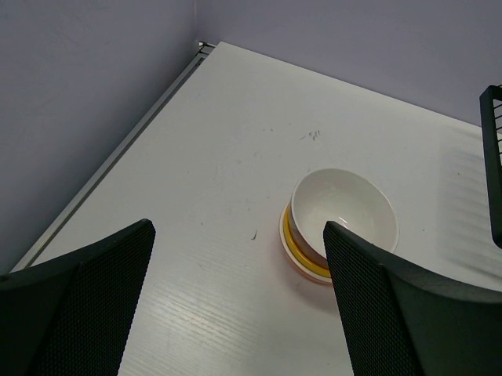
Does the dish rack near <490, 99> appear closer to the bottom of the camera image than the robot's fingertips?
nope

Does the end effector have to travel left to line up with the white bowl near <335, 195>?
nope

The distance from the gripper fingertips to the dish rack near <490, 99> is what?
43.9 cm

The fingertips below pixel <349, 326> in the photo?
nope

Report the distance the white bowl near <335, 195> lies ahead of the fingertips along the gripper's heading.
13.9 cm

